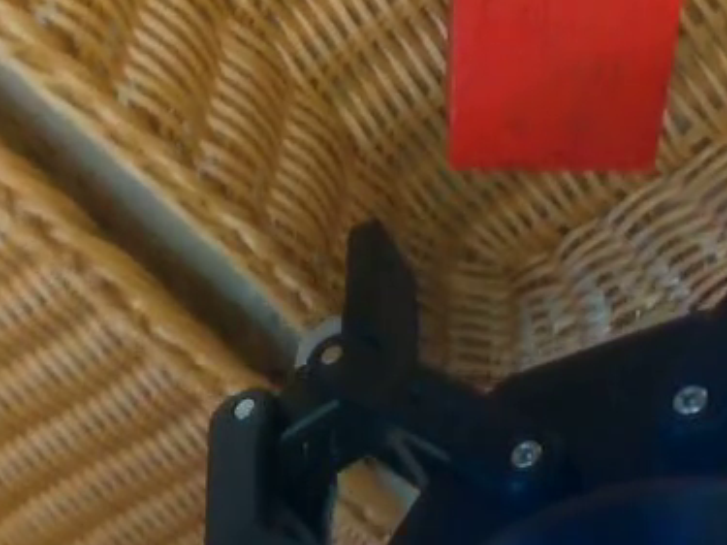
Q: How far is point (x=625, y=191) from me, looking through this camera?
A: Roughly 13.8 inches
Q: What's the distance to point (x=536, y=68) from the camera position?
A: Roughly 10.6 inches
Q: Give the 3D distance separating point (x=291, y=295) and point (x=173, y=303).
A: Roughly 1.4 inches
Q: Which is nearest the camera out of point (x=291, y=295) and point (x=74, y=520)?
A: Point (x=291, y=295)
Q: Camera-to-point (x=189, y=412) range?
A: Roughly 16.4 inches
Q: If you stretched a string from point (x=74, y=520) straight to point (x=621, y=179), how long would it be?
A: Roughly 9.6 inches
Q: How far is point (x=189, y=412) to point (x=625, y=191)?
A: Roughly 6.7 inches
